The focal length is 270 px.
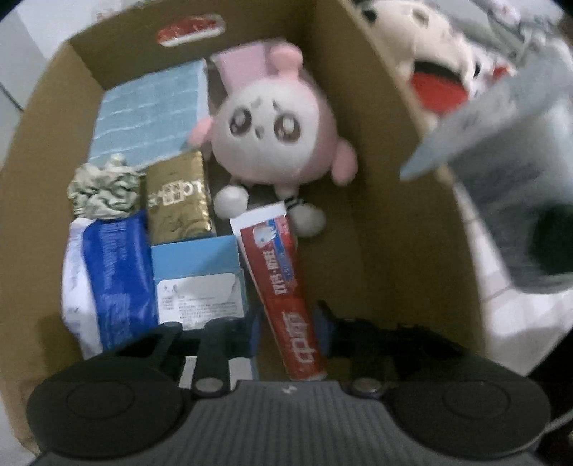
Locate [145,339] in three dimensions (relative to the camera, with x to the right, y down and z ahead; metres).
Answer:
(-0.051, 0.035, 0.081)

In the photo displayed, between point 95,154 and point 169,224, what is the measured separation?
4.93 inches

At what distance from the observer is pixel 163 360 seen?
0.069 metres

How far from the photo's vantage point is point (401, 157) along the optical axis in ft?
0.402

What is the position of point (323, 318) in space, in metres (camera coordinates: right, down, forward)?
(0.015, 0.033, 0.112)

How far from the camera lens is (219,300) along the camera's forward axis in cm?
15.8

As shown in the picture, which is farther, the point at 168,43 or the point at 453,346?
the point at 168,43

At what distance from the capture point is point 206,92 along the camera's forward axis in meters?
0.214

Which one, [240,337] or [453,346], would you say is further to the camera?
[240,337]

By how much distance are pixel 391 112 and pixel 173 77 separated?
222 mm

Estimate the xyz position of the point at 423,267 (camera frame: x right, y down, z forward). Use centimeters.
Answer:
(6.9, 1.3, 12.2)

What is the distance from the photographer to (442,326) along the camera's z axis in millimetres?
110

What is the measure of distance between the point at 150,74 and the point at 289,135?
0.684ft

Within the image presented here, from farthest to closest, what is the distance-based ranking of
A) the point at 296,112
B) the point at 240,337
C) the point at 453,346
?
the point at 296,112 > the point at 240,337 > the point at 453,346

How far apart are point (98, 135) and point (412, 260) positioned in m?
0.284

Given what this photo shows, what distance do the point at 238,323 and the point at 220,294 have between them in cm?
6.2

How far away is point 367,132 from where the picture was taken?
5.99 inches

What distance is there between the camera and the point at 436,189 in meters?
0.103

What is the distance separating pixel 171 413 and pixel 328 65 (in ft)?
0.771

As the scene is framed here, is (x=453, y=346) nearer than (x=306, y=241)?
Yes

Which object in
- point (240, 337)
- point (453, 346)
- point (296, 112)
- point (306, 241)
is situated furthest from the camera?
point (306, 241)

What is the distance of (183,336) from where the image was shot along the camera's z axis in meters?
0.090

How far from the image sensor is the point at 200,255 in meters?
0.163
